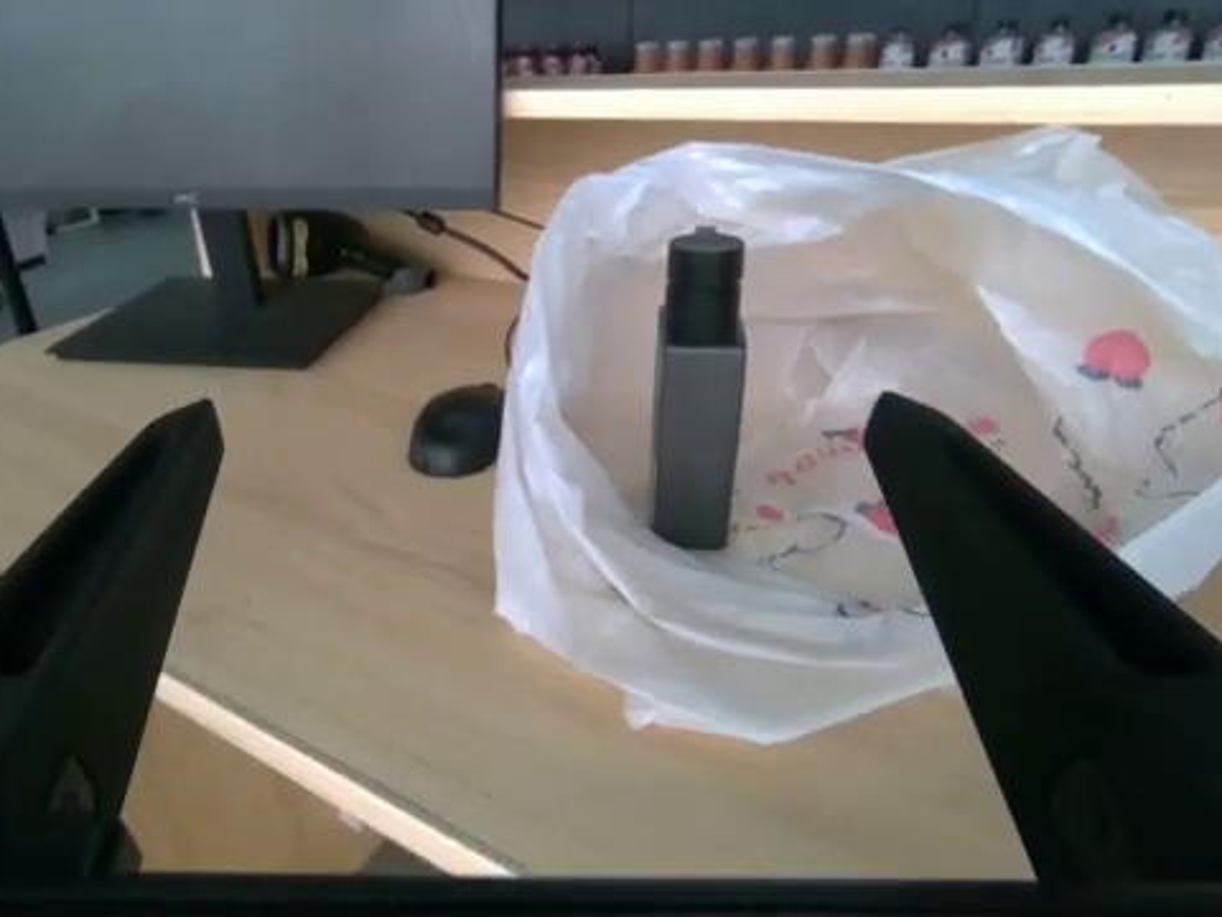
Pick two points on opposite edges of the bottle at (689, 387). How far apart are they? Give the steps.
Real span ≈ 3.5 cm
Endpoints: (655, 385), (741, 392)
Apparent span = √((741 − 655)² + (392 − 385)²) = 86 px
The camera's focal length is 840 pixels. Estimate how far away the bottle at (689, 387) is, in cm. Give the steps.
Distance from the camera = focal length × real span / apparent span = 840 × 3.5 / 86 = 34.2 cm
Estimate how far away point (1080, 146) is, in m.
0.377
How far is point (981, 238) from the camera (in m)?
0.390
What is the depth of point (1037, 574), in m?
0.087
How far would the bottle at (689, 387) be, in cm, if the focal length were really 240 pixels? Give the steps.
Distance from the camera = focal length × real span / apparent span = 240 × 3.5 / 86 = 9.8 cm
